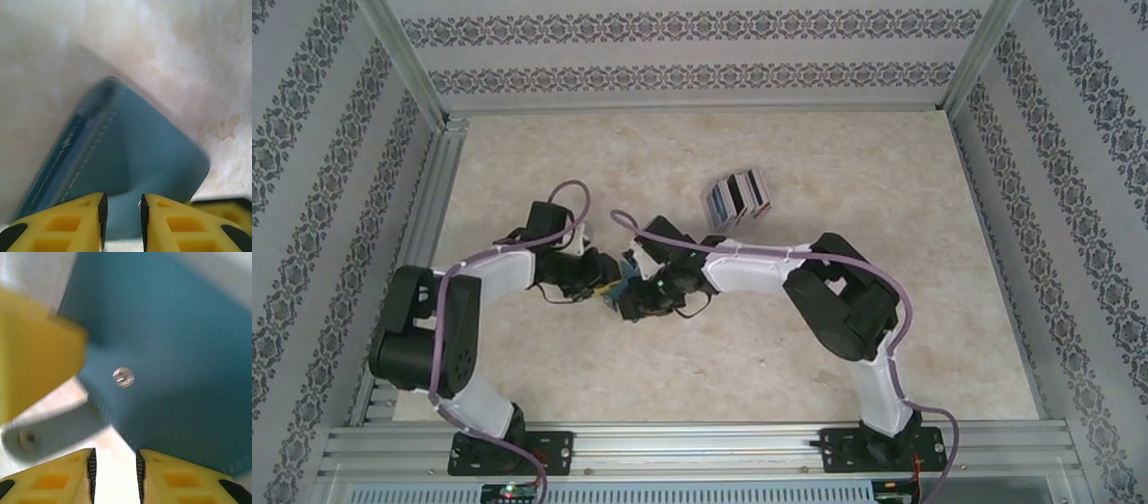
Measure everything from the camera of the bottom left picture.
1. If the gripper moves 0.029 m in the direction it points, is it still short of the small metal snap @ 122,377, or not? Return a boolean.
False
